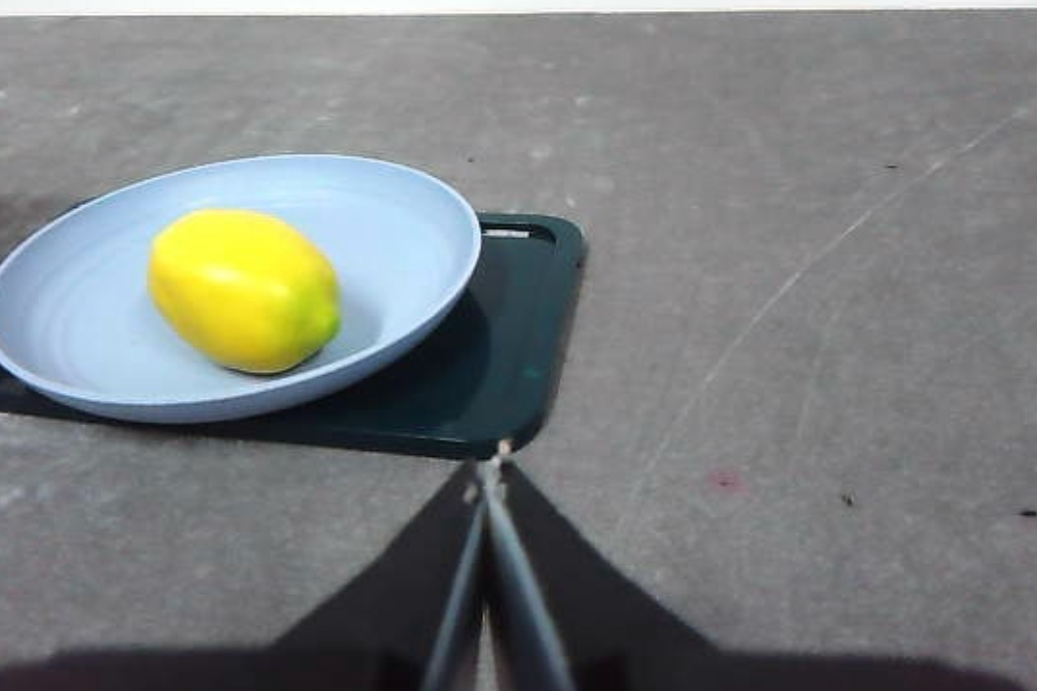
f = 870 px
If this photo were rotated a quarter turn anticlockwise, which part would the yellow lemon end up in, bottom or top? -> Bottom
If the left half of the photo were blacked out, could you still see the yellow lemon? -> No
